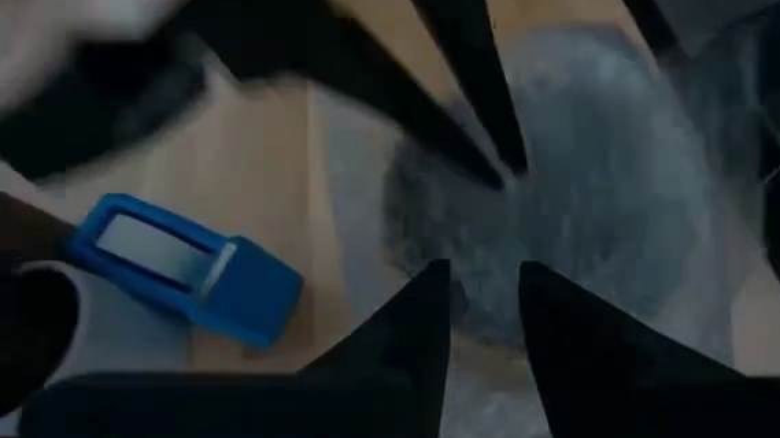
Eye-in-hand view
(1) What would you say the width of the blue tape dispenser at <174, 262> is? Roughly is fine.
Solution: 2 inches
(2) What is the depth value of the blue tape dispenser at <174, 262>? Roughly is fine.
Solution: 9 inches
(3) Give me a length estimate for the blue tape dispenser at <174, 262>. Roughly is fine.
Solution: 5 inches
